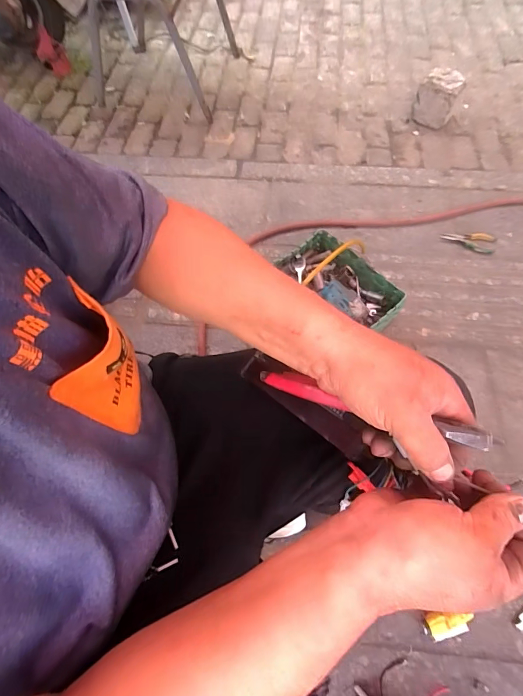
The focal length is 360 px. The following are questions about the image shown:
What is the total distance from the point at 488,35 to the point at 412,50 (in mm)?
453

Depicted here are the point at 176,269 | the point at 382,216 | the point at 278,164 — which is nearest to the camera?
the point at 176,269

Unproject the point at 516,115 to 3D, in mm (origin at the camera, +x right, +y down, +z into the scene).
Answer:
(1058, -972, 1349)

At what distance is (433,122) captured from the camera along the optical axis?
128.6 cm

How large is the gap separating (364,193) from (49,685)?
128.5 centimetres

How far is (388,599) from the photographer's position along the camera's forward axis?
226 mm

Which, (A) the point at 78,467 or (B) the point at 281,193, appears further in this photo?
(B) the point at 281,193

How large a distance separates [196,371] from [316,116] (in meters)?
1.347

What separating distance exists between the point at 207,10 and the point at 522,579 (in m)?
2.465

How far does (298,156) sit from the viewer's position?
1.286 metres

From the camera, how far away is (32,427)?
0.214m

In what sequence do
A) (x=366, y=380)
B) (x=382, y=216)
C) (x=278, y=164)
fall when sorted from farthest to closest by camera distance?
(x=278, y=164)
(x=382, y=216)
(x=366, y=380)

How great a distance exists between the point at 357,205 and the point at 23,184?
3.675 feet

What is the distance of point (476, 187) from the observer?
118.6 cm

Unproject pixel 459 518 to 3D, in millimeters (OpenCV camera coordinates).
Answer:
(126, 105, 231)

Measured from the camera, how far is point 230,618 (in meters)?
0.255

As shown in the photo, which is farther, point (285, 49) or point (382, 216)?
point (285, 49)

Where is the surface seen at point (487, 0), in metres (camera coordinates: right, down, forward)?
(1.266, -1.955, 1.768)

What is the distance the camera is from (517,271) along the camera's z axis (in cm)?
100.4

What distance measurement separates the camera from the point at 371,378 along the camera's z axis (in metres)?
0.250

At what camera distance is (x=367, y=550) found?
0.236 meters

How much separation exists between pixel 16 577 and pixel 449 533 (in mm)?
267

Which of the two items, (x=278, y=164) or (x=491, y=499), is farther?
(x=278, y=164)
